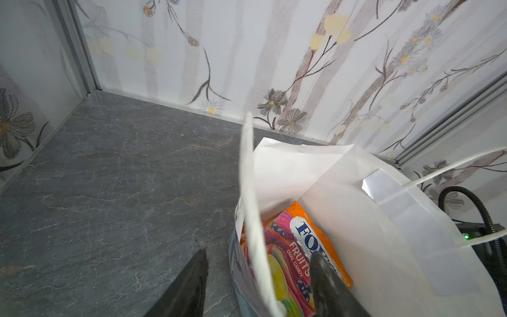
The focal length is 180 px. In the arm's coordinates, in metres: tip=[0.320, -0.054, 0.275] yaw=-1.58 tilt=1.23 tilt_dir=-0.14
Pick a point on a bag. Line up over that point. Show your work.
Bag: pixel (412, 264)
Spot straight below the gripper: (197, 306)
Gap right in the image ≈ 0.209 m
Gap up in the image ≈ 0.023 m
Image right, in the arm's axes = (cos(yaw), sin(yaw)) = (cos(-1.58), sin(-1.58)) = (-0.009, -1.000)
Image up, in the arm's axes = (-sin(yaw), cos(yaw)) = (1.000, -0.009)
Move = gap right × image right + gap up × image up = 0.209 × (-0.009, -1.000) + 0.023 × (1.000, -0.009) = (0.021, -0.209) m
Goal = tip + move = (0.320, -0.054) + (0.021, -0.209) = (0.341, -0.263) m
Distance to move = √(0.021² + (-0.209)²) = 0.210 m
Lined up before the move (within 0.02 m)? 0.210 ≥ 0.02, so no
